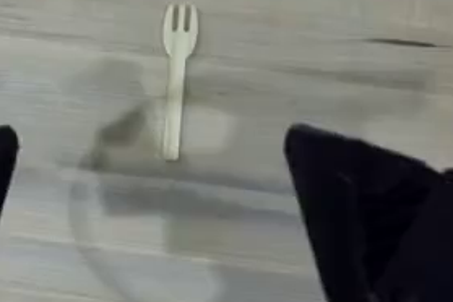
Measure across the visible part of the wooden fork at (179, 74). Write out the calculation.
Real size ~ 11.3 cm
Endpoints: (177, 160), (181, 4)
Apparent size = sqrt((181 - 177)**2 + (160 - 4)**2) = 156 px
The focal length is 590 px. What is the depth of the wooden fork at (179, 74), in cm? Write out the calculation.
Distance from the camera = focal length * real size / apparent size = 590 * 11.3 / 156 = 42.7 cm
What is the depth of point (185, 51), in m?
0.428
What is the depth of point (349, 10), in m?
0.432
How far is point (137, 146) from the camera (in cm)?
43.4
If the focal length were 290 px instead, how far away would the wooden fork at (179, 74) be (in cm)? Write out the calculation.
Distance from the camera = focal length * real size / apparent size = 290 * 11.3 / 156 = 21.0 cm
